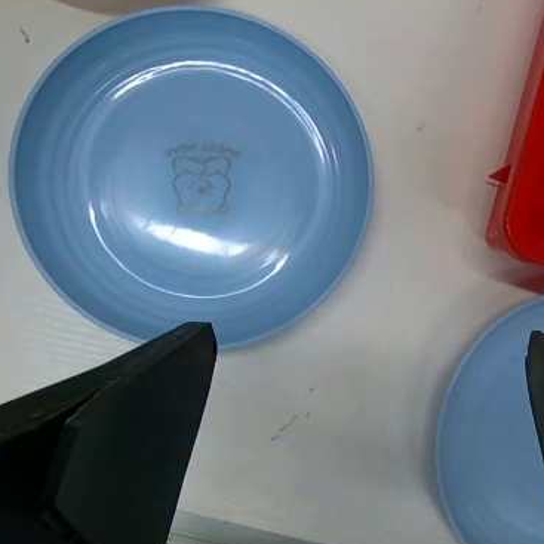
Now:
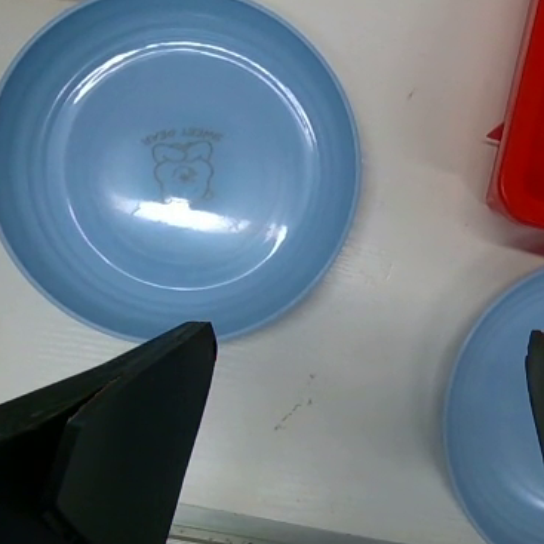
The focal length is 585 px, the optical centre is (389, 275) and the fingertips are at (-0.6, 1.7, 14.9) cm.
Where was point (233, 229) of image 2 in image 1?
[245, 243]
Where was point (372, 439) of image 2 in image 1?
[366, 455]
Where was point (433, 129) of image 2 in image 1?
[439, 165]
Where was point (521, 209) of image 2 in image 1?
[522, 245]
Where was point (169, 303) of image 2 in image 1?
[177, 309]
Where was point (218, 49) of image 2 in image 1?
[244, 72]
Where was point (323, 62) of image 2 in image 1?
[343, 91]
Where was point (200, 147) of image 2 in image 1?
[219, 162]
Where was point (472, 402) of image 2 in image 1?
[464, 423]
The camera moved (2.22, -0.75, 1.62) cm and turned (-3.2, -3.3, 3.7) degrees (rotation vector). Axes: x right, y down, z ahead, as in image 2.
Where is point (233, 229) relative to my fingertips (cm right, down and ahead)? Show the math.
In image 1: (245, 243)
Lens distortion: small
Without the rotation = (245, 243) rotated by (3.2, 3.3, -3.7) degrees = (277, 219)
Parallax in x = 277 − 233 = 44 px
Pixels from centre = 277 − 389 = -112 px
Depth = (focal length × move right − pixels from centre × move ahead) ÷ parallax = (585 × 2.22 − (-112) × 1.62) ÷ 44 = (1298.7 − (-181.44)) ÷ 44 = 1480.14 ÷ 44 = 33.6 cm
Right of the camera = (x − centre x) × depth ÷ focal length = (233 − 389) × 33.6 ÷ 585 = -9.0 cm
Down from the camera = (y − centre y) × depth ÷ focal length = (229 − 275) × 33.6 ÷ 585 = -2.6 cm
Offset = (right, down, depth) − fingertips = (-9.0, -2.6, 33.6) − (-0.6, 1.7, 14.9) = (-8.4, -4.3, 18.7) cm
Would closing now pinch that exact spot? no
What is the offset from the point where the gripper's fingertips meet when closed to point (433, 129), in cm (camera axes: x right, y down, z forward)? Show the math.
In image 1: (439, 165)
Lens distortion: small
Without the rotation = (439, 165) rotated by (3.2, 3.3, -3.7) degrees = (466, 126)
Parallax in x = 466 − 433 = 33 px
Pixels from centre = 466 − 389 = 77 px
Depth = (focal length × move right − pixels from centre × move ahead) ÷ parallax = (585 × 2.22 − 77 × 1.62) ÷ 33 = (1298.7 − 124.74) ÷ 33 = 1173.96 ÷ 33 = 35.6 cm
Right of the camera = (x − centre x) × depth ÷ focal length = (433 − 389) × 35.6 ÷ 585 = 2.7 cm
Down from the camera = (y − centre y) × depth ÷ focal length = (129 − 275) × 35.6 ÷ 585 = -8.9 cm
Offset = (right, down, depth) − fingertips = (2.7, -8.9, 35.6) − (-0.6, 1.7, 14.9) = (3.3, -10.6, 20.7) cm
Would closing now pinch that exact spot? no
